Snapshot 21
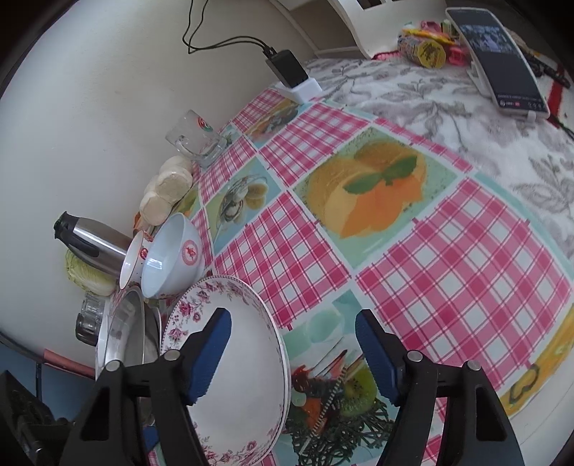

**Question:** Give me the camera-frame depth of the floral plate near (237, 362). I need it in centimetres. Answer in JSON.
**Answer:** {"value_cm": 17.0}

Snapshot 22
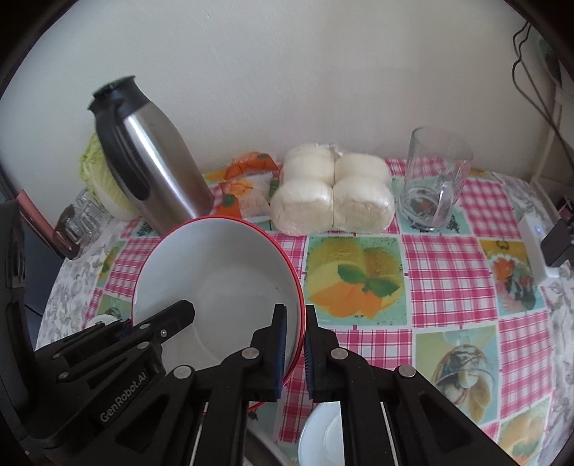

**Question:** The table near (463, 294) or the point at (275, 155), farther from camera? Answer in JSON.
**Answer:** {"value": "point at (275, 155)"}

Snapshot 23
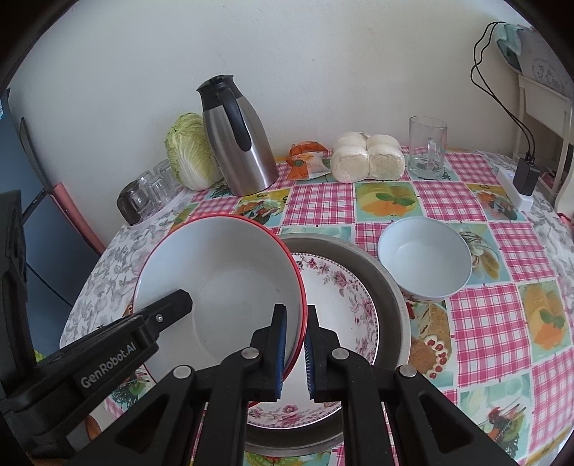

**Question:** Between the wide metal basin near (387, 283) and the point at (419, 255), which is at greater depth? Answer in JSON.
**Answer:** {"value": "point at (419, 255)"}

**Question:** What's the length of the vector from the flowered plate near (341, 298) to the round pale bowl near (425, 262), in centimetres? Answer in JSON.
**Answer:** {"value_cm": 11.7}

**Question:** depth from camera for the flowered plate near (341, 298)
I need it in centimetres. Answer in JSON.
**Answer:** {"value_cm": 22.0}

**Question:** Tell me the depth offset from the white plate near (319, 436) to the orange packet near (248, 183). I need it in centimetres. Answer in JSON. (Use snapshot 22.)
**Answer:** {"value_cm": 18.2}

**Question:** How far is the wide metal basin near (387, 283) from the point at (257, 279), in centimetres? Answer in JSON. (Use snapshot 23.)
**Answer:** {"value_cm": 12.1}

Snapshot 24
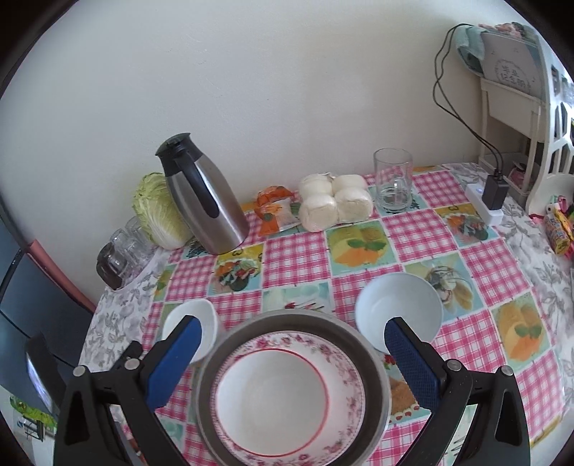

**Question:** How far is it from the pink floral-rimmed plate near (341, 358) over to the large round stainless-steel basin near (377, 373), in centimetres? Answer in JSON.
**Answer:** {"value_cm": 4.5}

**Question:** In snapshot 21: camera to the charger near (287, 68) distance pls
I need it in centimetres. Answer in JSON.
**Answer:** {"value_cm": 26.1}

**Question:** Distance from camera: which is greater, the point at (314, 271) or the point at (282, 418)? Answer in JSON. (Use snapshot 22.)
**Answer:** {"value": "point at (314, 271)"}

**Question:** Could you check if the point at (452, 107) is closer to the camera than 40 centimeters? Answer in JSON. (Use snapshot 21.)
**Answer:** {"value": true}

